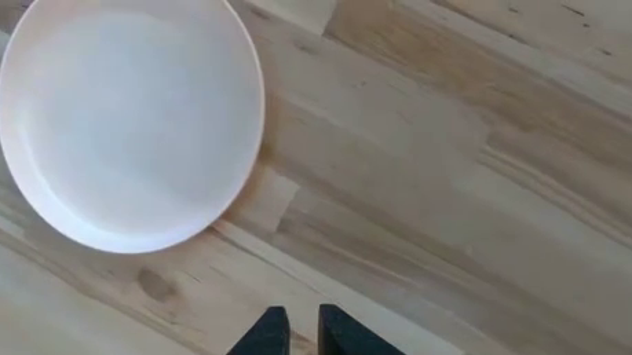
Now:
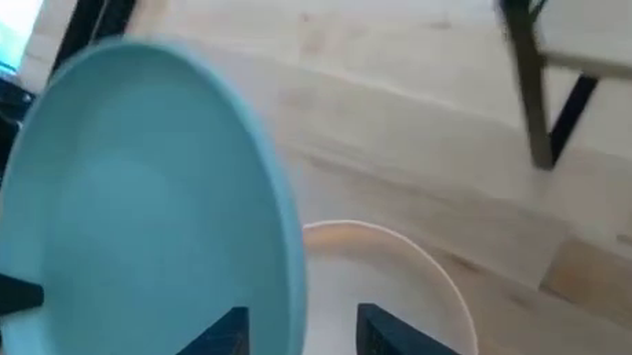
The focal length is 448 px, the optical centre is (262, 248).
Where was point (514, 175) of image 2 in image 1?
out of view
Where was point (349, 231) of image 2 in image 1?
out of view
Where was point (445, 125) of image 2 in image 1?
out of view
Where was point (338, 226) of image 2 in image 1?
out of view
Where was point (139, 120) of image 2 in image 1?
out of view
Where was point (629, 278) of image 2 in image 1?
[397, 19]
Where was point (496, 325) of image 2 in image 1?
[284, 74]
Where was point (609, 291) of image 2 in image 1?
[380, 32]
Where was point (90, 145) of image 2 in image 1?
out of view
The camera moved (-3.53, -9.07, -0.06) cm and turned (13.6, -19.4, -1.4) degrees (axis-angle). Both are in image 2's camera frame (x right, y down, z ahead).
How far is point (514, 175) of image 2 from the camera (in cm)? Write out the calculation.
Match in image 1: out of view, so can't triangulate
Depth by eye ≈ 28.7 cm
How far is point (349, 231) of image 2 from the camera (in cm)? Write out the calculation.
Match in image 1: out of view, so can't triangulate
Depth by eye ≈ 33.9 cm
